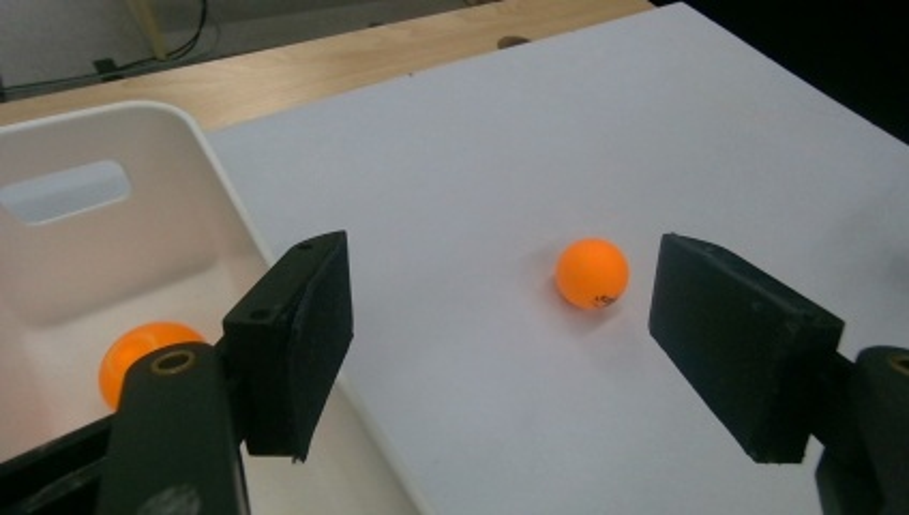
Input: Not the length, the width: how wide is the orange ball at (592, 267) in m?
Output: 0.039 meters
Input: Of the two, the orange ball at (592, 267) and the plain white bin at (131, 249), which one is farther back?
Output: the orange ball
